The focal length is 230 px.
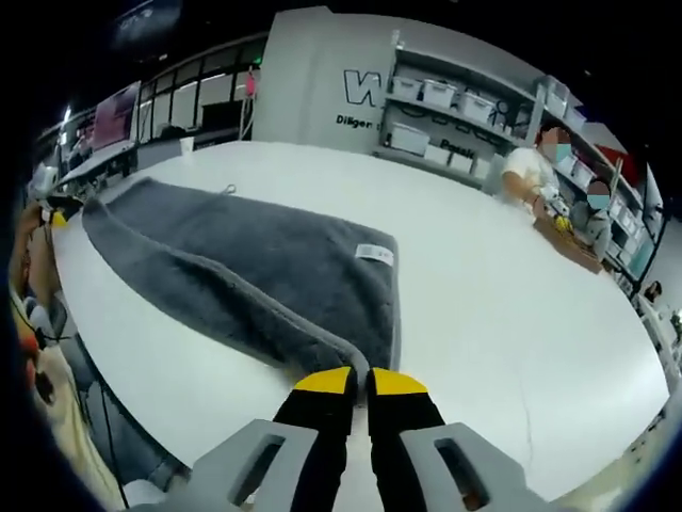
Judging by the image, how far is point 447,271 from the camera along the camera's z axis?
0.309 meters

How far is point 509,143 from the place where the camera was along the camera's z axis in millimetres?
1943

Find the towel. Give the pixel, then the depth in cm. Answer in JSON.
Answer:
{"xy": [245, 256], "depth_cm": 24.5}

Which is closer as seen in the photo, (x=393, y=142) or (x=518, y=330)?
(x=518, y=330)

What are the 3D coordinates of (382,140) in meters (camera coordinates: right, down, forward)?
(0.350, -1.472, 2.352)

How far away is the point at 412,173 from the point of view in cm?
89.2

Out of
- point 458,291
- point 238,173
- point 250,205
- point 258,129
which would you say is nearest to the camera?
point 458,291

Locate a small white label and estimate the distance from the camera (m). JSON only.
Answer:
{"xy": [374, 253], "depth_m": 0.293}

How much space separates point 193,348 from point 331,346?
0.395ft

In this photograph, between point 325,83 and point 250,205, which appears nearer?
point 250,205

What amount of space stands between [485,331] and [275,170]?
2.081 ft

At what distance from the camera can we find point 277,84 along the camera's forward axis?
2020 mm

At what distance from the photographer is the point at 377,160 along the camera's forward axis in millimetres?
986

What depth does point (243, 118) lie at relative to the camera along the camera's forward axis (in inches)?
86.44

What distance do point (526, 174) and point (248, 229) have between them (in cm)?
125.1

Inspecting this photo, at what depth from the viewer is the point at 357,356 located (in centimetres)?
14.5

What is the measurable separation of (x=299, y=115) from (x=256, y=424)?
3.014m

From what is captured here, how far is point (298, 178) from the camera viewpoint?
1.789 feet

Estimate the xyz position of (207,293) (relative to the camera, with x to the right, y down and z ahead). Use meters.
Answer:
(-0.146, 0.029, 0.192)
